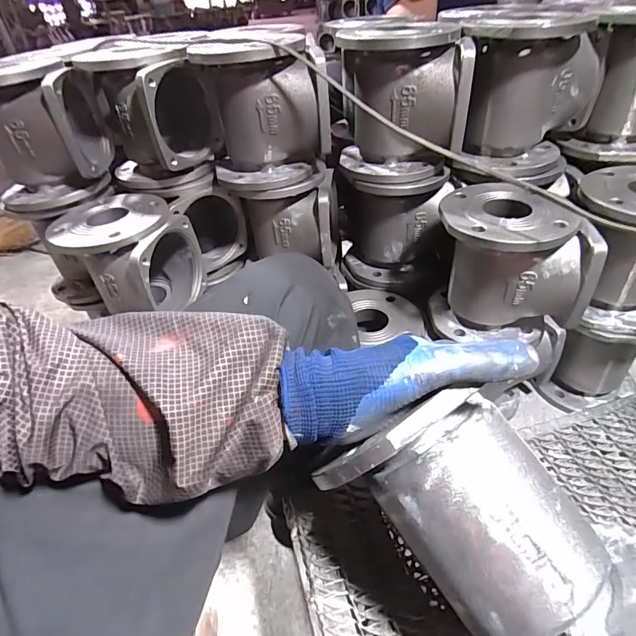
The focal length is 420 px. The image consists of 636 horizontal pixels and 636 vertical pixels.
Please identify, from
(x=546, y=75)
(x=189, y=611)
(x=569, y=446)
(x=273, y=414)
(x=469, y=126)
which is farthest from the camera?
(x=469, y=126)

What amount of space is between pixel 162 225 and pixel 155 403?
461 millimetres

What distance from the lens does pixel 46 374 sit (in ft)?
0.795

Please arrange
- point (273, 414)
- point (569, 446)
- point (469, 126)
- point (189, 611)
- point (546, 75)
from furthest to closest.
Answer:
point (469, 126), point (546, 75), point (569, 446), point (189, 611), point (273, 414)

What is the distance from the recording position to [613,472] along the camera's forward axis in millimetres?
484

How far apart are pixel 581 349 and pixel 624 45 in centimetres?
46.1

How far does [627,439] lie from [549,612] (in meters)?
0.336

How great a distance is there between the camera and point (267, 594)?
59.1 centimetres

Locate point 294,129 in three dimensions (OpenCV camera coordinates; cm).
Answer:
(-3.6, -28.7, 64.6)

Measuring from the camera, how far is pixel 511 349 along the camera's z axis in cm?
26.4

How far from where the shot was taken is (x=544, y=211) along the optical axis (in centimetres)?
55.9

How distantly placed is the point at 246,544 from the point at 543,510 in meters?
0.502

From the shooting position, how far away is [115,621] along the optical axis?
26.6 centimetres

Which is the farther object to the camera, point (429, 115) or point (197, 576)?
point (429, 115)

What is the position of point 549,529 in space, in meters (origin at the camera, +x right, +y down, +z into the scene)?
(0.152, 0.139, 0.278)

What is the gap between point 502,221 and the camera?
0.548m

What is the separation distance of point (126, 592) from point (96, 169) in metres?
0.645

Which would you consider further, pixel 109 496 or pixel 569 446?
pixel 569 446

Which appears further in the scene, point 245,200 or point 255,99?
point 245,200

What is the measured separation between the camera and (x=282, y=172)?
0.694 metres

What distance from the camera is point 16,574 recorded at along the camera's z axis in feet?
0.876

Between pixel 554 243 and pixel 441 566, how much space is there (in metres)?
0.399

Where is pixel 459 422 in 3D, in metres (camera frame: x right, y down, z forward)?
(0.101, 0.075, 0.303)
